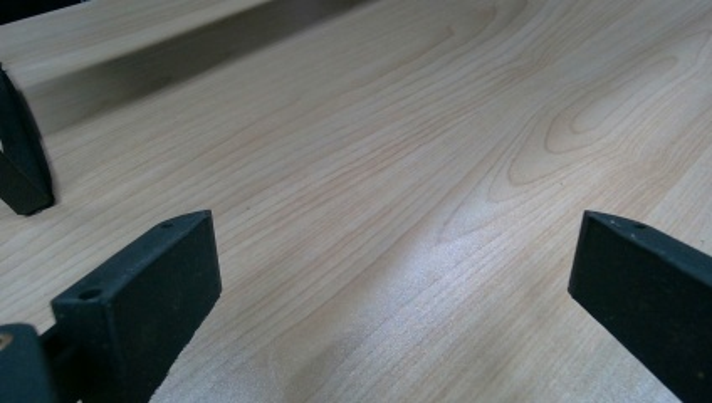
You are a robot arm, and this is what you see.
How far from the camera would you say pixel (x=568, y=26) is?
354 mm

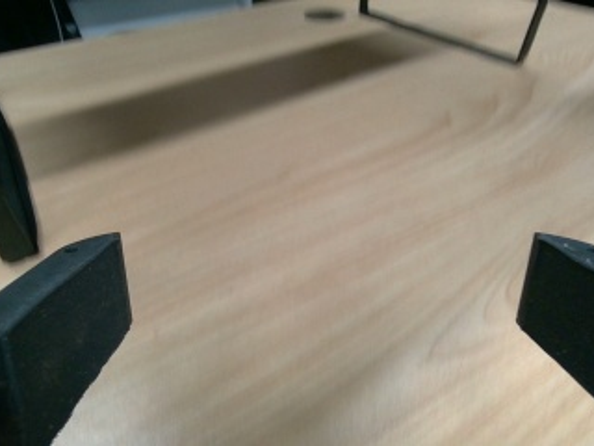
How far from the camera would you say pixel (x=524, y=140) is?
354 mm

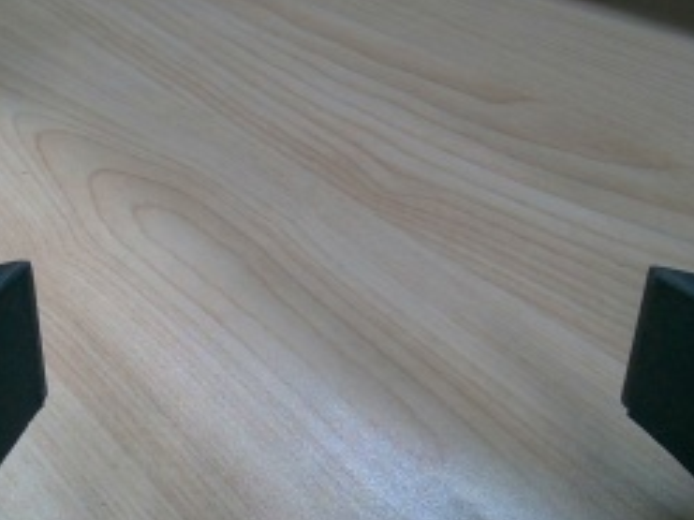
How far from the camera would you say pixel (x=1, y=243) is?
220 mm

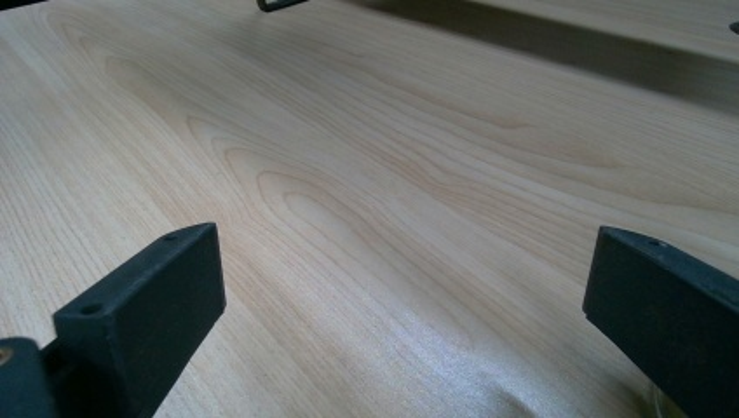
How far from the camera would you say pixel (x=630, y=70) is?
375 mm

